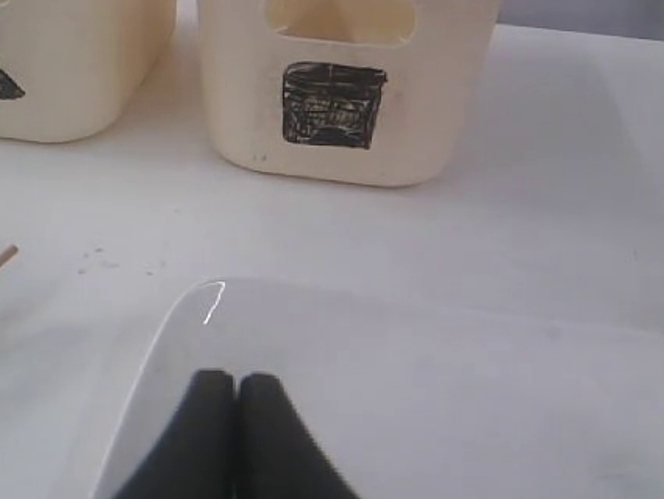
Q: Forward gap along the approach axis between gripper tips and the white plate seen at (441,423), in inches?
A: Something like 6.9 inches.
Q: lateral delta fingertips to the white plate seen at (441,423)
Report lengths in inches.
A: 3.6 inches to the right, approximately.
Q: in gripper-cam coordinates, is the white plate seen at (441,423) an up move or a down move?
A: The gripper should go down.
